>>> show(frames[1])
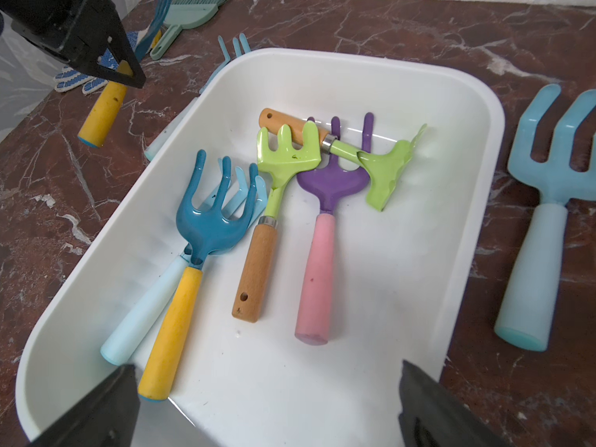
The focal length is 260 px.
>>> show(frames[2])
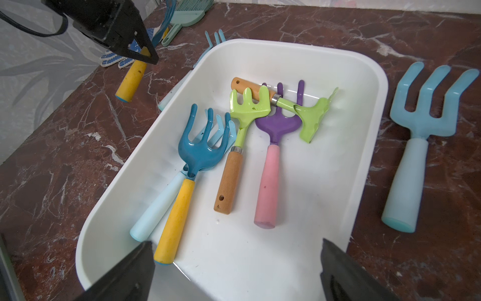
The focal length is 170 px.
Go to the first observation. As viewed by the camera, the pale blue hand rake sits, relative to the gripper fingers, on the right.
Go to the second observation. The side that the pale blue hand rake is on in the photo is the right.
